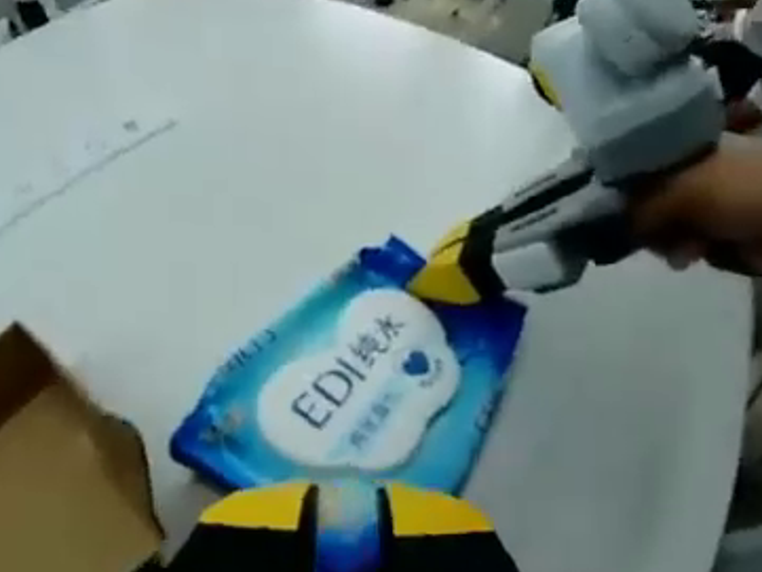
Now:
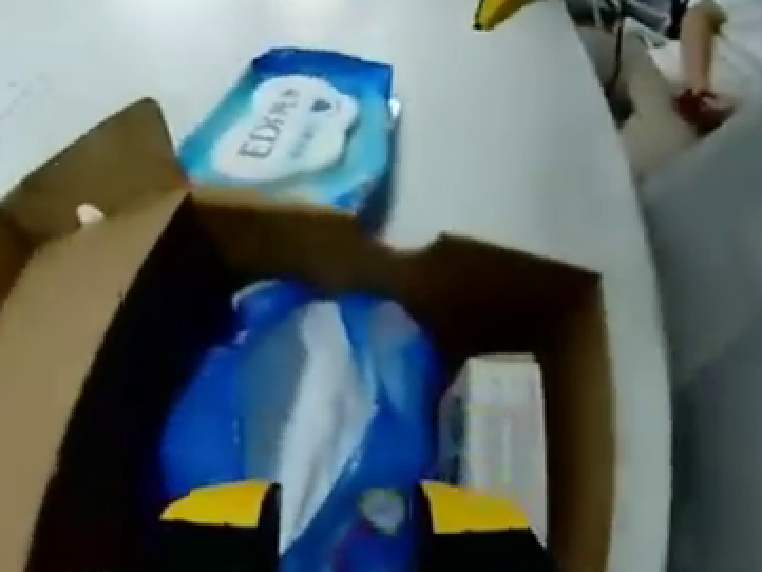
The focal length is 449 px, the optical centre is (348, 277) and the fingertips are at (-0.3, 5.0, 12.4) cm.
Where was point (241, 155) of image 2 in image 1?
[293, 412]
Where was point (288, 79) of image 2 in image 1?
[397, 295]
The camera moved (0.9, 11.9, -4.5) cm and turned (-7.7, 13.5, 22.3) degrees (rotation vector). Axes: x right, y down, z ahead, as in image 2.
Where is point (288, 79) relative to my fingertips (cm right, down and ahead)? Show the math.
Same point in image 1: (397, 295)
Lens distortion: too large to triangulate
Estimated depth ~ 29.2 cm
Right of the camera ~ -4.2 cm
Down from the camera ~ -14.0 cm
Offset = (right, down, depth) - fingertips = (-4.2, -14.0, 29.2) - (-0.3, 5.0, 12.4) = (-3.9, -19.0, 16.8) cm
Is that point where the fingertips would close? no
